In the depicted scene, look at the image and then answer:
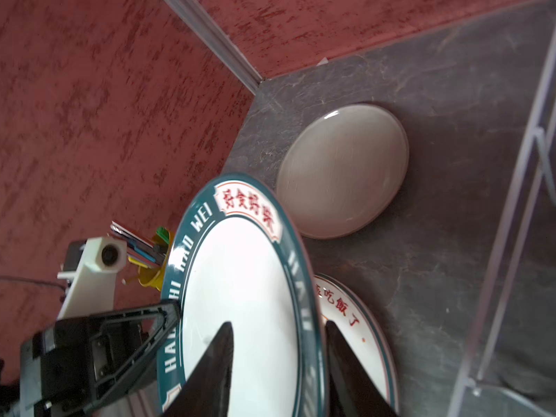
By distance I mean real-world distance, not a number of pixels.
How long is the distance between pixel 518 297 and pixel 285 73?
0.596 metres

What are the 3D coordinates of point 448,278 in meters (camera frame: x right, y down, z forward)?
(0.170, 0.065, 0.236)

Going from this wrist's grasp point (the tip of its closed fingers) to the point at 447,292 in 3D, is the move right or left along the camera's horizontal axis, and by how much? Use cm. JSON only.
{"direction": "right", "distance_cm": 16.7}

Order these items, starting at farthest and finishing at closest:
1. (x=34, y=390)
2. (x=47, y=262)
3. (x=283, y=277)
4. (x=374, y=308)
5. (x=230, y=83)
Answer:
(x=230, y=83) → (x=47, y=262) → (x=374, y=308) → (x=34, y=390) → (x=283, y=277)

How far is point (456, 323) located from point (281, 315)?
19.9cm

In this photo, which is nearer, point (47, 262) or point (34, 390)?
point (34, 390)

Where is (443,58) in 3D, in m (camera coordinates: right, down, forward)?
(0.228, -0.192, 0.321)

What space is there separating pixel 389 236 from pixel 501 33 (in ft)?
0.884

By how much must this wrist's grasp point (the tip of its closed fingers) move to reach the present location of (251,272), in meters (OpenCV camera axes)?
(-0.016, -0.012, 0.049)

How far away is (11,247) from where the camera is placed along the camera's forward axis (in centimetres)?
40.2

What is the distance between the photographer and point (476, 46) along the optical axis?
0.299 meters

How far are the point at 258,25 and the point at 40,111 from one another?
0.439 metres

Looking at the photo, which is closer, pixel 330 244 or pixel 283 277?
pixel 283 277

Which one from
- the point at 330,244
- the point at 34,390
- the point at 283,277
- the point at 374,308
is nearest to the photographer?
the point at 283,277

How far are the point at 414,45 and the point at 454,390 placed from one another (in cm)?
41.5

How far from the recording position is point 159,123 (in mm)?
527

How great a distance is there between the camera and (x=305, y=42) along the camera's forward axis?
0.493 m

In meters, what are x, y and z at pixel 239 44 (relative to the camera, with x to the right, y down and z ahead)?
(-0.096, -0.380, 0.575)

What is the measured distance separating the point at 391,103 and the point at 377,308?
271 mm

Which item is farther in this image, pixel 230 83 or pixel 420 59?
pixel 230 83

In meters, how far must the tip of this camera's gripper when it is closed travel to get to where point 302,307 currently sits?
0.020

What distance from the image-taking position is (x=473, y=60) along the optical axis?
295mm

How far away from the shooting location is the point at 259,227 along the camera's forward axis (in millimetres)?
135

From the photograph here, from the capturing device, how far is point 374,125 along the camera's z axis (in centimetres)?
33.5

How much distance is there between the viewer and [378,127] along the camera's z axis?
0.330 m

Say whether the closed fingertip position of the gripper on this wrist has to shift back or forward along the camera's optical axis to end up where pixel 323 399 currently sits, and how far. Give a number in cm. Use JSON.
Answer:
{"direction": "back", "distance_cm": 2.2}

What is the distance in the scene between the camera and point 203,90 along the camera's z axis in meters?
0.584
